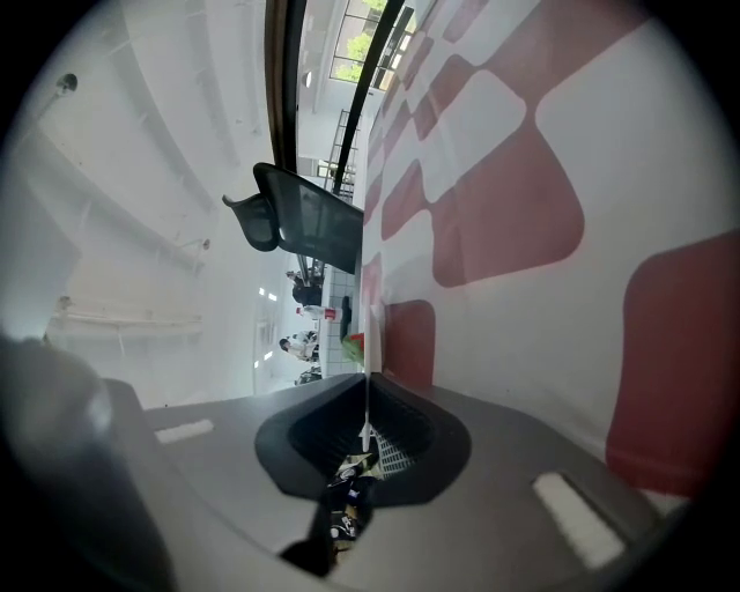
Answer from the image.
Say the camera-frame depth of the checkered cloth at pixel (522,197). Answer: 58 mm
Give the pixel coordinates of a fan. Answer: I'd need a view that shows the fan, and this one doesn't.
